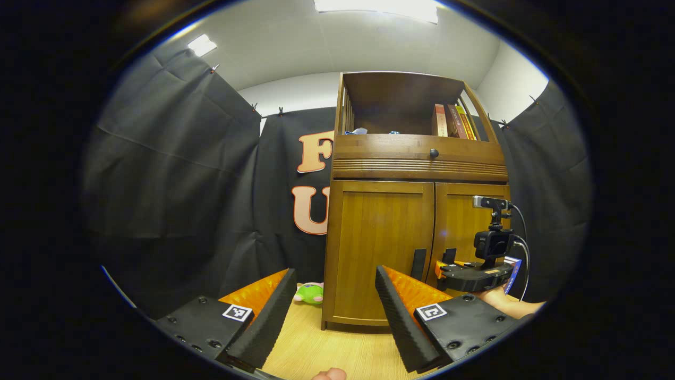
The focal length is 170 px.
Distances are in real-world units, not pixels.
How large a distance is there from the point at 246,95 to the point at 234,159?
2154mm

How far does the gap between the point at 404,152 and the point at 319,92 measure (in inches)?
73.44

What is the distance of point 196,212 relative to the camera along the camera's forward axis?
1.958 ft

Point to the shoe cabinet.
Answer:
[416,211]

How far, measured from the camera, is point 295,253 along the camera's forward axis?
3.326 ft

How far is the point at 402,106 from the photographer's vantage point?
768mm

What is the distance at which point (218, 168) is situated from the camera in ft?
2.45

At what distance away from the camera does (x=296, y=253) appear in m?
1.01

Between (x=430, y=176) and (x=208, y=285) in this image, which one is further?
(x=208, y=285)

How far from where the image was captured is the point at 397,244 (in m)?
0.40

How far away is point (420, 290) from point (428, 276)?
0.38 meters

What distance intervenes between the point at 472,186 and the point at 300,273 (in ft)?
3.63

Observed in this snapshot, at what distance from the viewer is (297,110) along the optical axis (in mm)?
1211

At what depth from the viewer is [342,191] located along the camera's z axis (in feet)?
1.47

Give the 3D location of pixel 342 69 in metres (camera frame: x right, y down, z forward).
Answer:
(0.073, -1.914, 1.825)

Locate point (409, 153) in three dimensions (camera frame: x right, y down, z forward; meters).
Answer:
(0.200, -0.114, 0.432)

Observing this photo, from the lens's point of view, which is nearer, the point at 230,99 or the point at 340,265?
the point at 340,265

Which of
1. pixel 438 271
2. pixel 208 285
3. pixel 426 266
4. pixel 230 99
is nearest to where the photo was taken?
pixel 438 271
